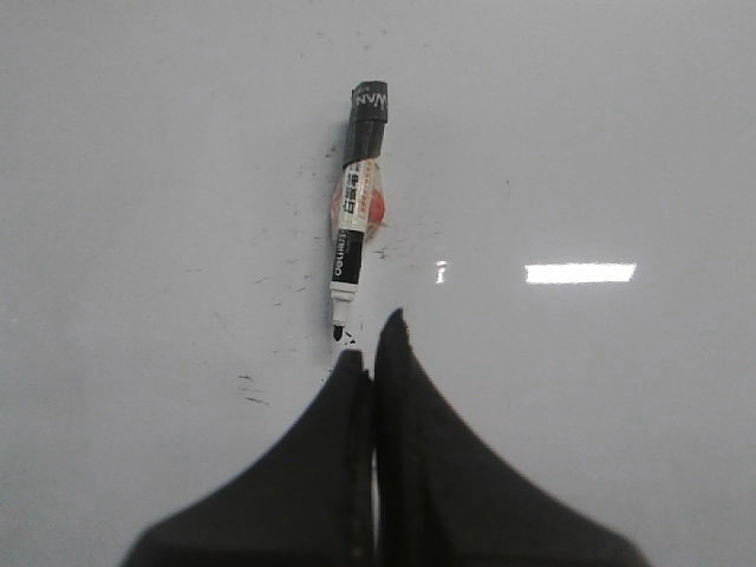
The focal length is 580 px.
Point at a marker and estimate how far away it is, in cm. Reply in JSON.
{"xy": [369, 115], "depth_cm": 30.5}
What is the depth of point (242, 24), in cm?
35.3
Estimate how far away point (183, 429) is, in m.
0.310
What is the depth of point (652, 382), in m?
0.309
